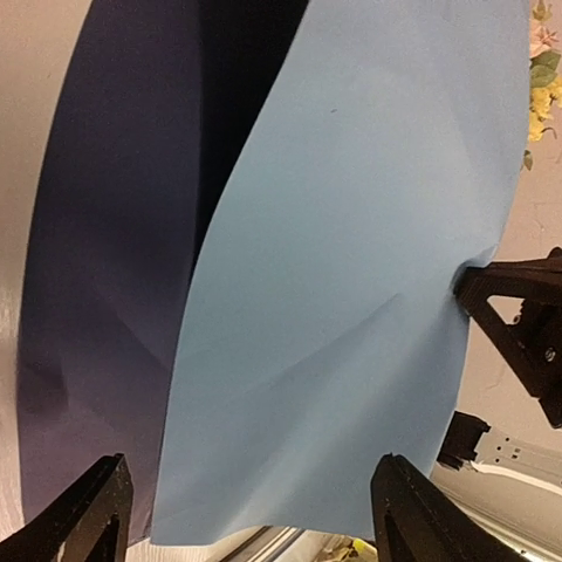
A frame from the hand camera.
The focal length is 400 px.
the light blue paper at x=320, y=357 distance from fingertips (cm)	7.9
